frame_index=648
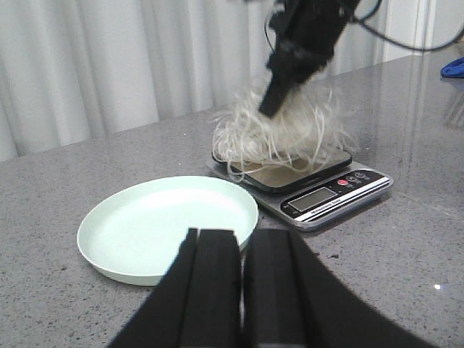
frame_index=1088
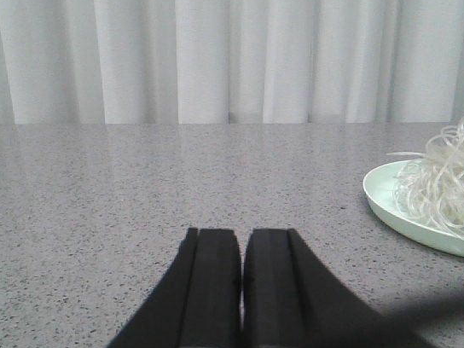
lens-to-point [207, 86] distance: 71.9 centimeters
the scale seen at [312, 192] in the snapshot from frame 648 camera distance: 45.9 centimeters
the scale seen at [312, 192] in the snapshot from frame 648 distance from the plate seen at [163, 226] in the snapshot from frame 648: 16.7 centimeters
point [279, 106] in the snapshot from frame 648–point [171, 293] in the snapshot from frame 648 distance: 38.1 centimeters
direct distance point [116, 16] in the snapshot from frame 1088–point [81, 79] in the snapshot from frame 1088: 13.3 centimeters
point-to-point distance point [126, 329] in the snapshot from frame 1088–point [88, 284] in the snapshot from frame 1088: 23.5 centimeters
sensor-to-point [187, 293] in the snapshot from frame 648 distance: 8.5 centimeters
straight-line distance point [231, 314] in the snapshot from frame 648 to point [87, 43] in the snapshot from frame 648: 73.5 centimeters
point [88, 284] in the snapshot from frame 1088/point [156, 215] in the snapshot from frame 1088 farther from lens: Point [156, 215] in the snapshot from frame 1088
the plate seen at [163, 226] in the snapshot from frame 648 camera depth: 45.7 centimeters
